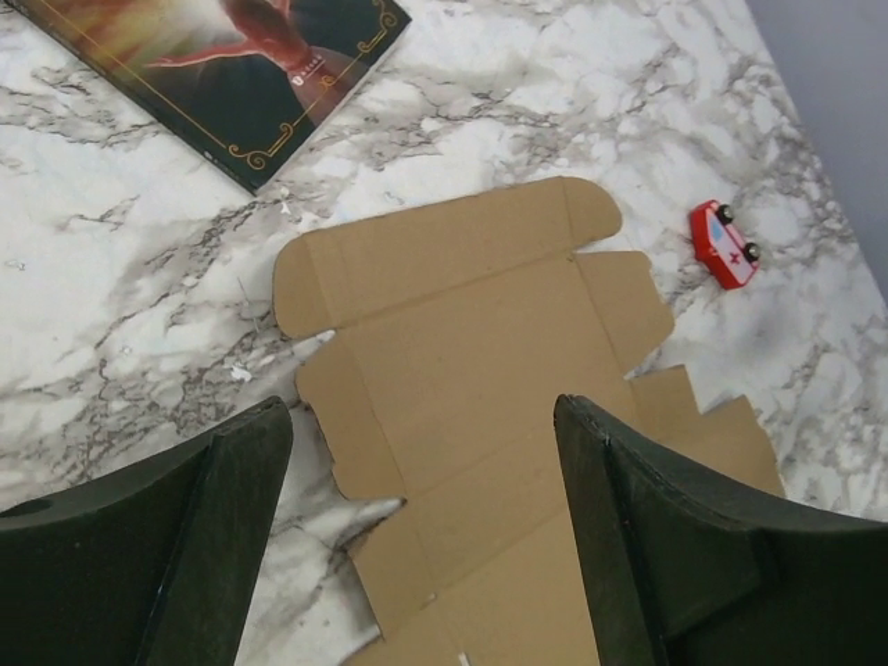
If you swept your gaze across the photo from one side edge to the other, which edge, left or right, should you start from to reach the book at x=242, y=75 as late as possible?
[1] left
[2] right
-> 2
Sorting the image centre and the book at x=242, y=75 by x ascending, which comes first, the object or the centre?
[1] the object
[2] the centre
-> 1
